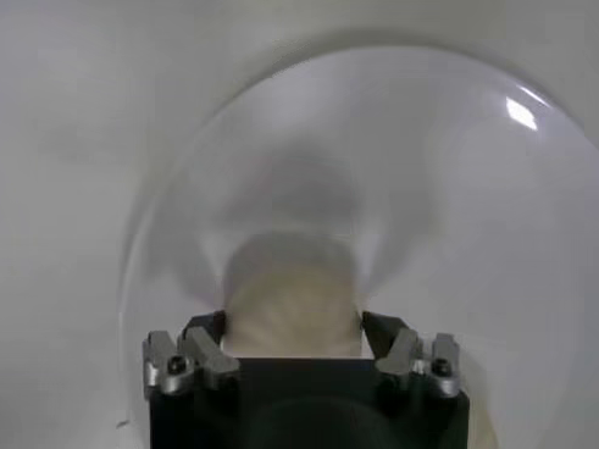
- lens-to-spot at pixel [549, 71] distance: 269 millimetres
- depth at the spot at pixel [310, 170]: 236 millimetres
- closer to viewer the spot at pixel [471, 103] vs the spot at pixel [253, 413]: the spot at pixel [253, 413]
